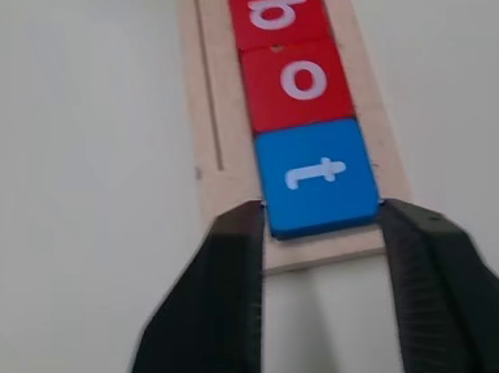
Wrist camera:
Edge to edge, the red square tile near (296,84) spans 0.031 meters.
